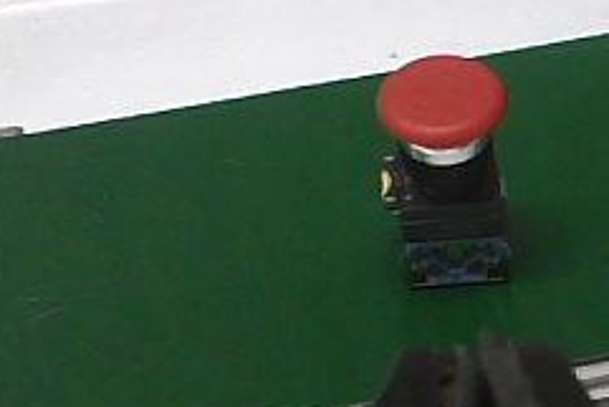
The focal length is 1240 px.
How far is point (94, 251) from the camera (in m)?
0.426
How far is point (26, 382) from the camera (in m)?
0.389
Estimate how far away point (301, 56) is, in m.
0.594
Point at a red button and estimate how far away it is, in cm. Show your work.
Position in the image: (435, 99)
Edges: (380, 102), (506, 102)
Size in the image = 506 - 380 = 126 px
True size ~ 3.6 cm
Depth = focal length * true size / size in the image = 1240 * 3.6 / 126 = 35.4 cm
